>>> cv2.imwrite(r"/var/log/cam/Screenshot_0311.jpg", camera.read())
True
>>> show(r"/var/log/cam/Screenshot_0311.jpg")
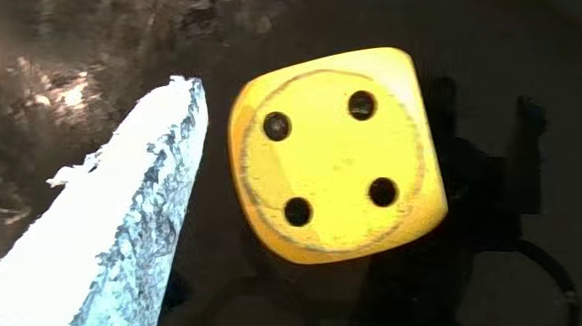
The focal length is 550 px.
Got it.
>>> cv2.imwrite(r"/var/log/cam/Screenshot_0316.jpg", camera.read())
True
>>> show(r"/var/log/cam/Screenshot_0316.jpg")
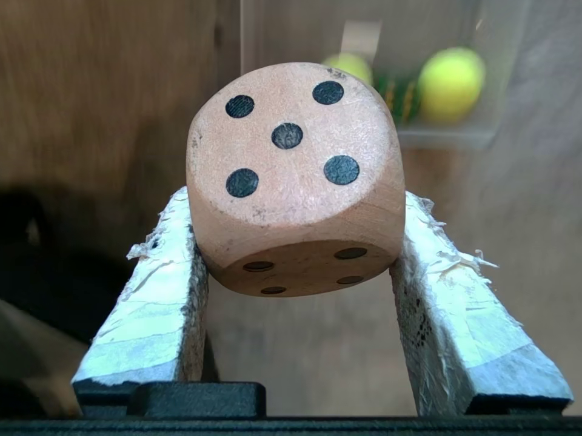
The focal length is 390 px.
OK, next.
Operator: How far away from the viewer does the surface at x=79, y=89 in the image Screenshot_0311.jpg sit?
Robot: 8.2 inches
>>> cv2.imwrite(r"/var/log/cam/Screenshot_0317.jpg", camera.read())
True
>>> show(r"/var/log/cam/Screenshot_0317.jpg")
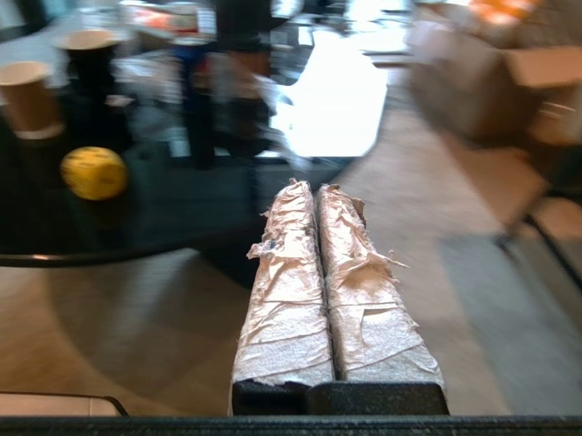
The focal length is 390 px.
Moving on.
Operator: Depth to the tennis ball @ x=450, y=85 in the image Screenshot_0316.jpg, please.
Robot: 16.9 inches
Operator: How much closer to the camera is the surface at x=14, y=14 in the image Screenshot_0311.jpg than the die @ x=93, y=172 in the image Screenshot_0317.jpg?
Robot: 9.9 inches
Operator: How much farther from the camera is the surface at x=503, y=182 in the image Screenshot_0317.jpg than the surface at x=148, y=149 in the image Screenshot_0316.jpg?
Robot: 31.2 inches
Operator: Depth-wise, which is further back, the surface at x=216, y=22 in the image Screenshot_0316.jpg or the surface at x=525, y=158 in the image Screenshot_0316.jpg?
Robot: the surface at x=525, y=158 in the image Screenshot_0316.jpg
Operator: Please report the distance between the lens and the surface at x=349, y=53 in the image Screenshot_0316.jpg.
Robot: 18.2 inches
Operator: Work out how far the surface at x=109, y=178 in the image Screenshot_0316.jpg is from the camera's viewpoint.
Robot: 19.7 inches
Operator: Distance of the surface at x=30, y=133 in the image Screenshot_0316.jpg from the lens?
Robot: 18.6 inches
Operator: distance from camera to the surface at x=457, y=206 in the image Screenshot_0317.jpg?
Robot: 46.5 inches
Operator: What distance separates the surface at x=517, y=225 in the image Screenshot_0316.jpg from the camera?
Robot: 21.7 inches
